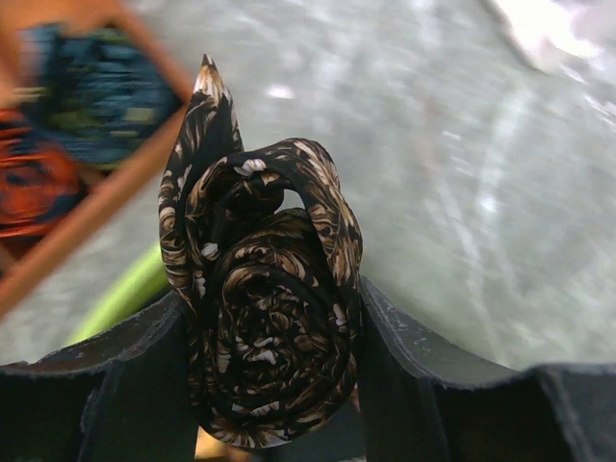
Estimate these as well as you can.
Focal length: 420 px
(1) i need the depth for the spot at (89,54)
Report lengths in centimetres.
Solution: 25.2
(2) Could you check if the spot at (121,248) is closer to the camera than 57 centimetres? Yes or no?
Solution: yes
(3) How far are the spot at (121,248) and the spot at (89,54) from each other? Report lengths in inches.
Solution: 5.7
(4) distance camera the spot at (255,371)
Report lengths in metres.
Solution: 0.111
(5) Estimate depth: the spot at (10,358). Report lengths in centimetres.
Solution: 33.2
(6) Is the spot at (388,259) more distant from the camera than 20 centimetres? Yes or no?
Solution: yes
